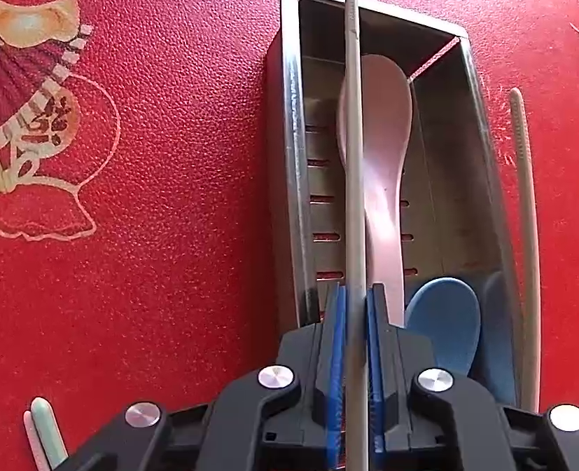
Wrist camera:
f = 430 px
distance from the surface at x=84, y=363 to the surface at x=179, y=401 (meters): 0.037
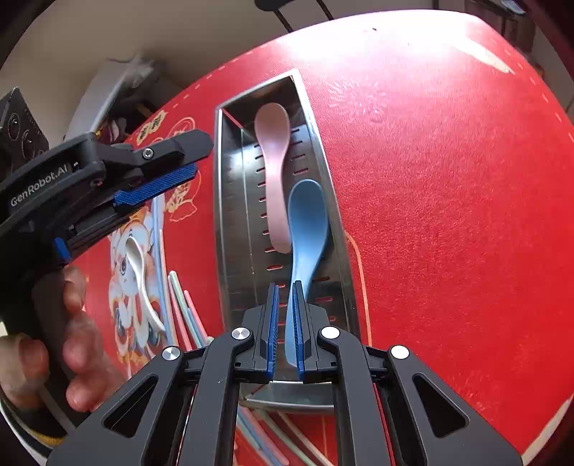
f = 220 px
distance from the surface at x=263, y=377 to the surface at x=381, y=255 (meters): 0.125
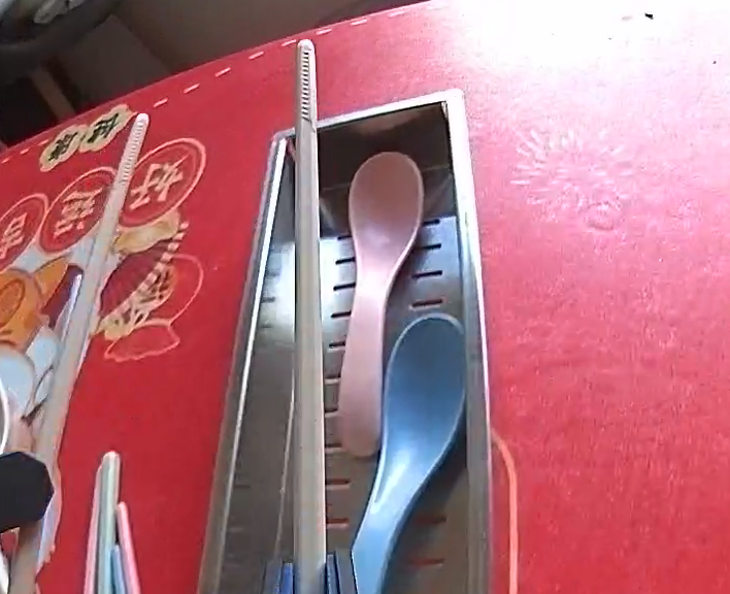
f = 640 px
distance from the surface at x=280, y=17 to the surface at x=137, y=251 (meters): 0.950
